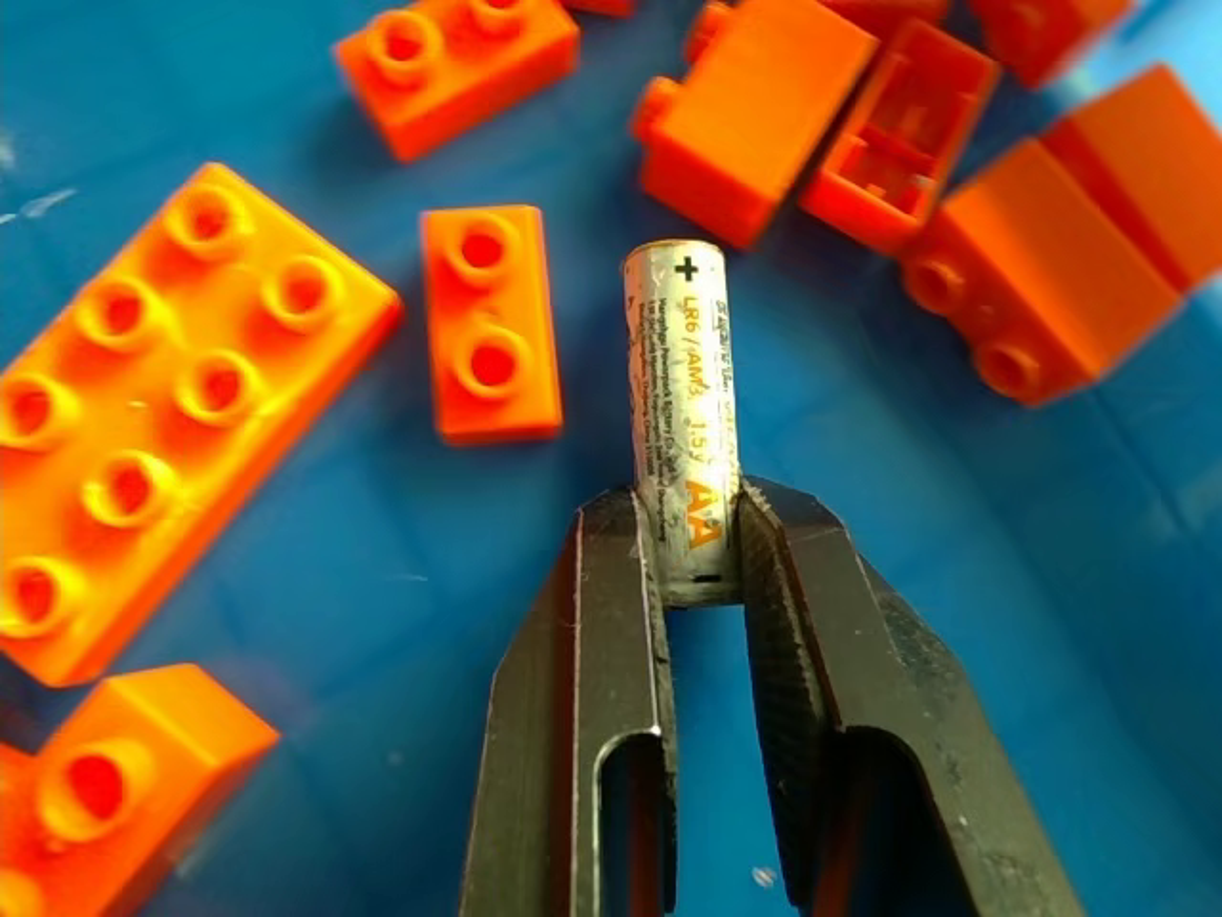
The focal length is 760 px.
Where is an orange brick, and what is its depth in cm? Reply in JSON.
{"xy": [155, 402], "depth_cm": 9.7}
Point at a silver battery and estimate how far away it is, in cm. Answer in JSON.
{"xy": [680, 367], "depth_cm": 9.7}
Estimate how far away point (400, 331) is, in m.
0.111
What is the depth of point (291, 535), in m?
0.104
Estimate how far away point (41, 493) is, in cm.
9.3
